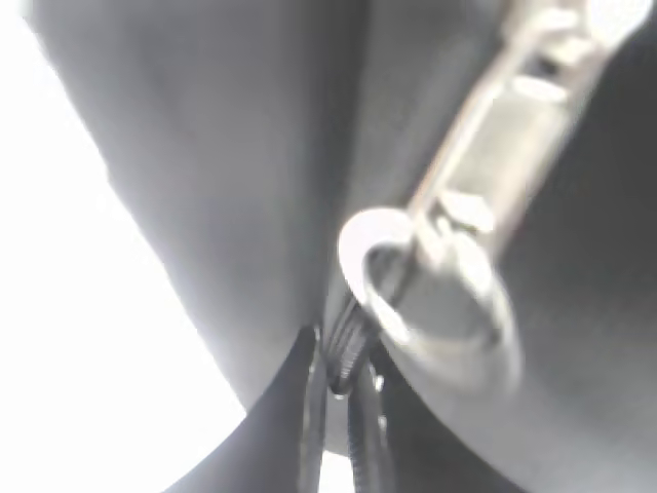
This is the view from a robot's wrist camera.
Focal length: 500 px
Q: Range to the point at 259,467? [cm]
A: 6.7
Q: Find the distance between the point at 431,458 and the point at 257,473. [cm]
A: 2.4
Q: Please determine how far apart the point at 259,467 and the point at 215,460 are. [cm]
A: 0.7
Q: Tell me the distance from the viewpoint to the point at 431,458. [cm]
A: 6.9
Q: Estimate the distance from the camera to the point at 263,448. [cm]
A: 7.2
